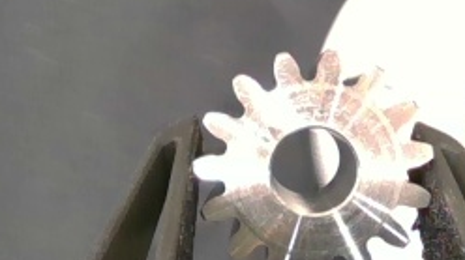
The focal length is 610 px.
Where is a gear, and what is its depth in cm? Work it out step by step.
Position in the image: (314, 227)
Edge pixels: (210, 113), (407, 217)
Size in pixels = √((407 − 210)² + (217 − 113)²) = 223 px
Real size ≈ 3.9 cm
Depth = focal length × real size ÷ size in pixels = 610 × 3.9 ÷ 223 = 10.7 cm
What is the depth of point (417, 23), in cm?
18.9
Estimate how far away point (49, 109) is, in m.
0.194
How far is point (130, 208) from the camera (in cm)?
9.4
